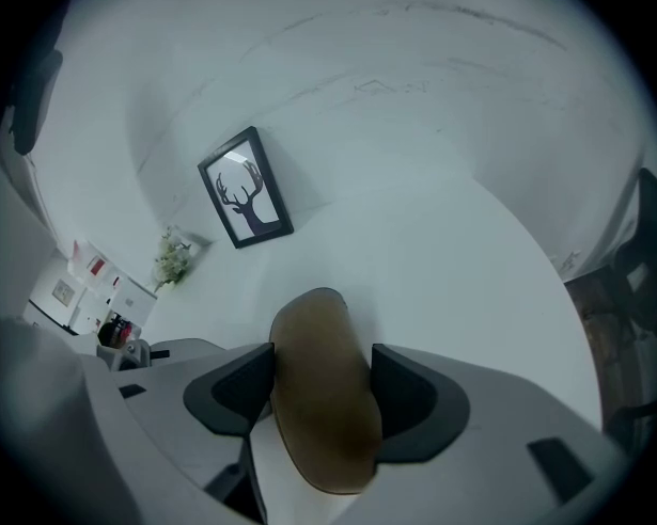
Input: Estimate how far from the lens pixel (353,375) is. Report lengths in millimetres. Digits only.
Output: 82
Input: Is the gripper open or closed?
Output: Partly open, with a brown object between its jaws
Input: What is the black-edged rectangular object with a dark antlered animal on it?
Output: It is a framed picture of a deer.
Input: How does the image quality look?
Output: Wide-angle distortion, dark corners and slightly soft focus
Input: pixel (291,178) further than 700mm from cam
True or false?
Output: False
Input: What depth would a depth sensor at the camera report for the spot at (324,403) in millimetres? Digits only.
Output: 70
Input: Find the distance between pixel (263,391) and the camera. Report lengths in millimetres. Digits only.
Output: 73
